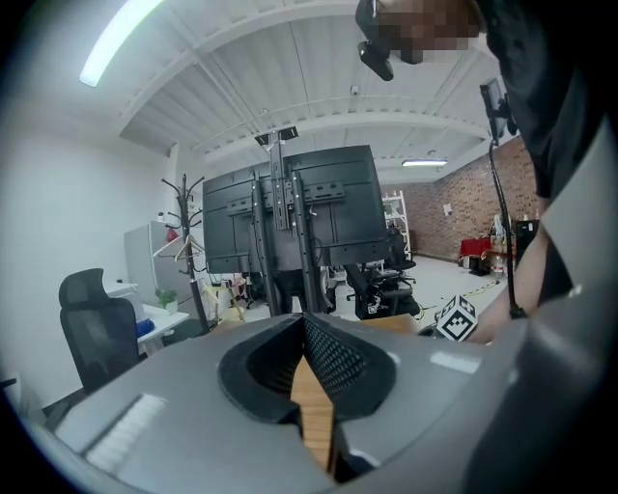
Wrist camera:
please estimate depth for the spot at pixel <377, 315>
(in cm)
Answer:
around 111.7 centimeters
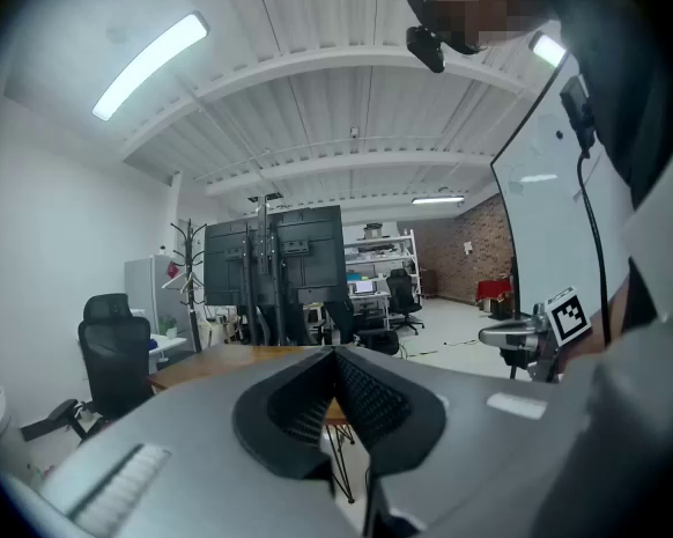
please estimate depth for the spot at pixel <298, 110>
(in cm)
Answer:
around 140.6 centimeters
